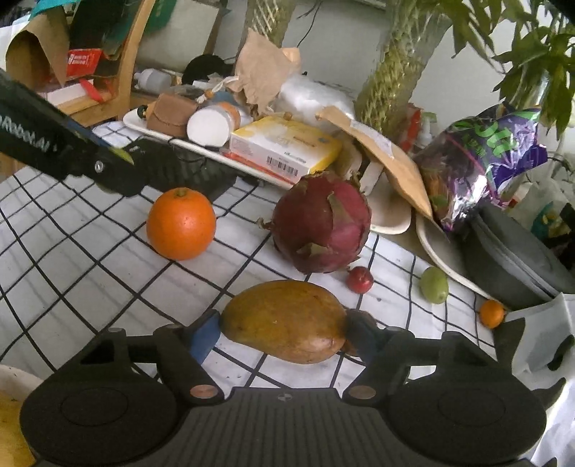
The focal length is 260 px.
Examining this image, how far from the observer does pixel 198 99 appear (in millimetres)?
286

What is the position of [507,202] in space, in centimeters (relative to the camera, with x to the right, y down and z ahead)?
(35.6, -7.7, 31.5)

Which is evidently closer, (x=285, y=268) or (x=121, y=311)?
(x=121, y=311)

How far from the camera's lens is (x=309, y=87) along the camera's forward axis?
13.86 inches

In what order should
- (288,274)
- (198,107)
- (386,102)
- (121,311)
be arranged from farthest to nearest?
(386,102)
(198,107)
(288,274)
(121,311)

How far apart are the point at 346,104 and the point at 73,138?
1.215 feet

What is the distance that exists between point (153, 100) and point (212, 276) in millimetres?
751

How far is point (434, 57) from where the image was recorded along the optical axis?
586 millimetres

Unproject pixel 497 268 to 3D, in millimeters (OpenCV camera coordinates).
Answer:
(214, 17, 207)

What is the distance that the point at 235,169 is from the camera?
10.97 inches

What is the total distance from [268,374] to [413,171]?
0.271 metres

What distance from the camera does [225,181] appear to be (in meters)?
0.262

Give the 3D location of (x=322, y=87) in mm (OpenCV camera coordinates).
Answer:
(62, -262, 374)

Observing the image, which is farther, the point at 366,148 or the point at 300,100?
the point at 300,100

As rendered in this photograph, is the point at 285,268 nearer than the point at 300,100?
Yes

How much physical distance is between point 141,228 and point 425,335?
0.827ft

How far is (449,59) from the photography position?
56.7cm

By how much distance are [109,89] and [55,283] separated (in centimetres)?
70.4

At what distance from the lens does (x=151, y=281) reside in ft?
0.562

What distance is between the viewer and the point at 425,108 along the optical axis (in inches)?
26.90

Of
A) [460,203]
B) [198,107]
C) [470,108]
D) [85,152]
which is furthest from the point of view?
[470,108]

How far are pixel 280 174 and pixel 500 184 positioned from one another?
275 mm

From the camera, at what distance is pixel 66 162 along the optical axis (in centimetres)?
7.1
